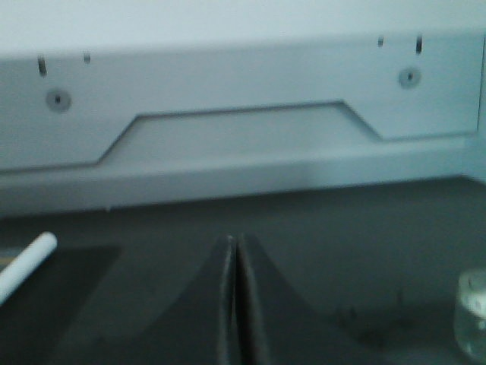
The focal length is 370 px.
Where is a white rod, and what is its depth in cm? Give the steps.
Position in the image: (24, 264)
Opposite edges: (15, 258), (30, 273)
Span in the image = √((30 - 15)² + (273 - 258)²) = 21 px
Real span ≈ 3.5 cm
Depth = focal length × real span / span in the image = 370 × 3.5 / 21 = 61.7 cm
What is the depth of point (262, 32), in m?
0.883
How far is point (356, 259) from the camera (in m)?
0.631
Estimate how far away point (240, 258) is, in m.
0.099
